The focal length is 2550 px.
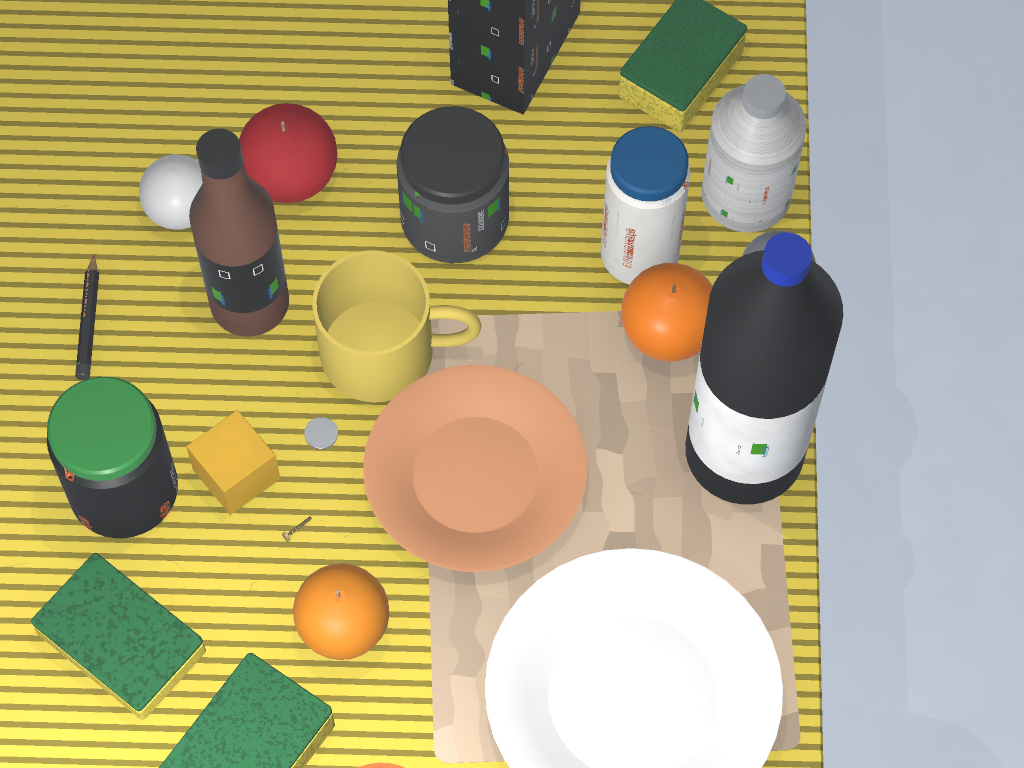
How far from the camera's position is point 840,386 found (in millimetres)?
2623

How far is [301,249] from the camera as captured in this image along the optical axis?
6.373 ft

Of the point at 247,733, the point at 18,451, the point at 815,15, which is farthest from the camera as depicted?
the point at 815,15

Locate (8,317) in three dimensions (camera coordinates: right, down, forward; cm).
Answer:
(-37.8, -5.0, 191.8)

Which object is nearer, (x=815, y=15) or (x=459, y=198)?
(x=459, y=198)

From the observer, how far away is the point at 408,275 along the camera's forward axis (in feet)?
6.097

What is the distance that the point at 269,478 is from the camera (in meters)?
1.849

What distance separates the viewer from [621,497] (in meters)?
1.858

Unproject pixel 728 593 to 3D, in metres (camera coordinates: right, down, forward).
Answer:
(0.153, 0.148, 1.804)

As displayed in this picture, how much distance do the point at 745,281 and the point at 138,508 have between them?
47.2 cm

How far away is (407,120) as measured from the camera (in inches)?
78.34

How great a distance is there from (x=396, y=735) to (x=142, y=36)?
0.610m

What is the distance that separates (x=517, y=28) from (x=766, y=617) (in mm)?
468

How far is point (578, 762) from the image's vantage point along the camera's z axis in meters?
1.771

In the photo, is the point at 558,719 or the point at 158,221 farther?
the point at 158,221

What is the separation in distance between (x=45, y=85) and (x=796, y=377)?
688 millimetres

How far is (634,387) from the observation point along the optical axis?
6.217 feet
